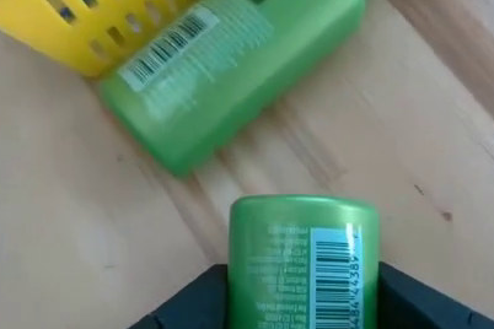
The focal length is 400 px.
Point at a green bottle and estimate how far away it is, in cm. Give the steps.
Pixel: (304, 238)
Edge pixels: (228, 312), (375, 313)
Size in the image = sqrt((375 - 228)^2 + (313 - 312)^2) = 147 px
Real size: about 3.2 cm
Distance = focal length * real size / size in the image = 400 * 3.2 / 147 = 8.7 cm
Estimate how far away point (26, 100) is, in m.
0.143
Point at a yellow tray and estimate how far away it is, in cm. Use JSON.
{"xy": [86, 25], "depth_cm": 11.1}
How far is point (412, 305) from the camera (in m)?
0.078
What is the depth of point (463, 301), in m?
0.113
